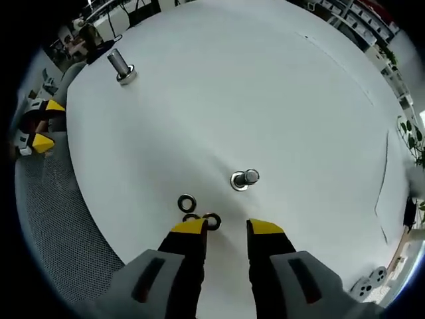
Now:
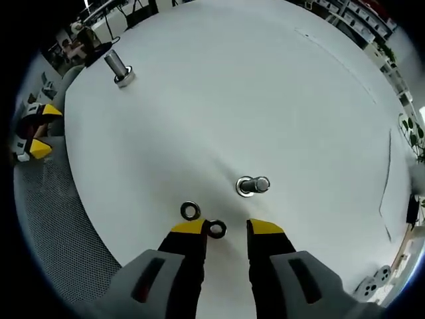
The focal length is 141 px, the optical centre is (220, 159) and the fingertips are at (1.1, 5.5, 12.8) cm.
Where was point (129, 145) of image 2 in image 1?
[130, 142]
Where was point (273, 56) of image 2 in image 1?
[272, 58]
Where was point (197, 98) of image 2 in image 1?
[196, 98]
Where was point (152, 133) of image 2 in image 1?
[152, 130]
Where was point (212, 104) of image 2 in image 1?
[210, 104]
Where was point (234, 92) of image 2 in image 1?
[231, 92]
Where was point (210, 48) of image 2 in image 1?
[210, 48]
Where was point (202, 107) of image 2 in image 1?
[201, 107]
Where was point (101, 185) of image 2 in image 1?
[103, 180]
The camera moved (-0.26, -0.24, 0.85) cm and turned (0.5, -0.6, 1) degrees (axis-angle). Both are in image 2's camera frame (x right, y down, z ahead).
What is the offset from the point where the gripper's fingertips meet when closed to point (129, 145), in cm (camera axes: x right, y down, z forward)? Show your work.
In image 1: (130, 142)
Lens distortion: too large to triangulate
Depth by eye ≈ 14.3 cm
Right of the camera ≈ -11.0 cm
Down from the camera ≈ -1.6 cm
Offset = (right, down, depth) − fingertips = (-11.0, -1.6, 14.3) − (1.1, 5.5, 12.8) = (-12.1, -7.1, 1.5) cm
If I closed now, would that point be between the fingertips? no
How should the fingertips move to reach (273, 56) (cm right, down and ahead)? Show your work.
In image 1: (272, 58)
Lens distortion: too large to triangulate
Depth by eye ≈ 17.4 cm
Right of the camera ≈ 8.7 cm
Down from the camera ≈ -16.9 cm
Offset = (right, down, depth) − fingertips = (8.7, -16.9, 17.4) − (1.1, 5.5, 12.8) = (7.6, -22.4, 4.6) cm
If I closed now, would that point be between the fingertips? no
